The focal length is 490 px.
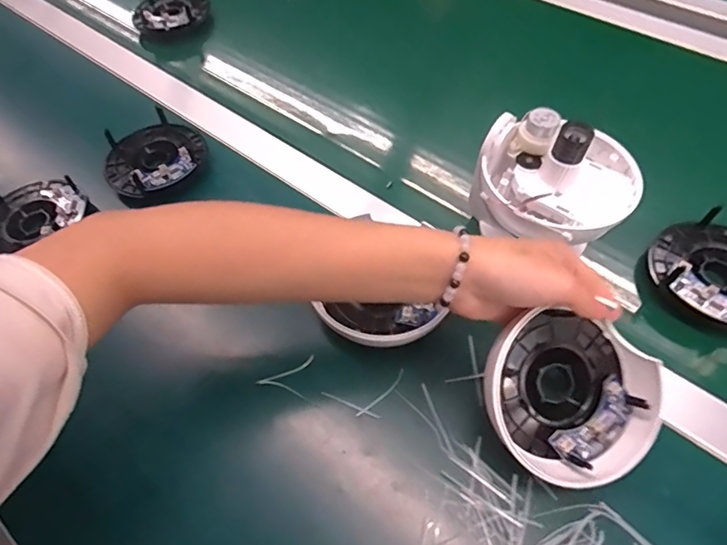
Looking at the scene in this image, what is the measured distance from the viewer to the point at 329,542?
325 mm

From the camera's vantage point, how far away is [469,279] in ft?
0.933

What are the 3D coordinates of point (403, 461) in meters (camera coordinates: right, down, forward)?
(0.027, 0.132, 0.345)

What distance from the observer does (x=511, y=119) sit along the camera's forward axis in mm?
403

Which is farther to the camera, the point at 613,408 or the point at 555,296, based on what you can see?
the point at 613,408

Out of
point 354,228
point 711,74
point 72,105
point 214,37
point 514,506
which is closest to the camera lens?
point 354,228

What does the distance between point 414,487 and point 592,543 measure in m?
0.113

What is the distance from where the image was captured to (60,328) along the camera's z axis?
0.221m

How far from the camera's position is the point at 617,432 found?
0.339 metres

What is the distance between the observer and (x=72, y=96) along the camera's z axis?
72.4 centimetres

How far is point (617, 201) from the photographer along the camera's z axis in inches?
15.15

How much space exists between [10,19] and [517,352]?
0.667m

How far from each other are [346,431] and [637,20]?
2.745 feet

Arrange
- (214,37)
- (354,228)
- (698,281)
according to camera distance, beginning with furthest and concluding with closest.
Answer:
(214,37) > (698,281) > (354,228)

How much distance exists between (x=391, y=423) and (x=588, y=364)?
0.141 meters

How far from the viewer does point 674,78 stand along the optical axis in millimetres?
846

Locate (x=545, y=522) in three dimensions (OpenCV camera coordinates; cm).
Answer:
(11.6, 16.0, 32.3)

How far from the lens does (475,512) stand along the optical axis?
0.325m

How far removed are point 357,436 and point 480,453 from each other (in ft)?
0.281

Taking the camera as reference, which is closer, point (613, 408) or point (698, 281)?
point (613, 408)

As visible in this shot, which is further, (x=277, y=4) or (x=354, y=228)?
(x=277, y=4)

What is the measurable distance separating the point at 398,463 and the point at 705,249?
31.2cm

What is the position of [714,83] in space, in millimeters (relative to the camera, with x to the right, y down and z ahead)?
(561, -303, 823)
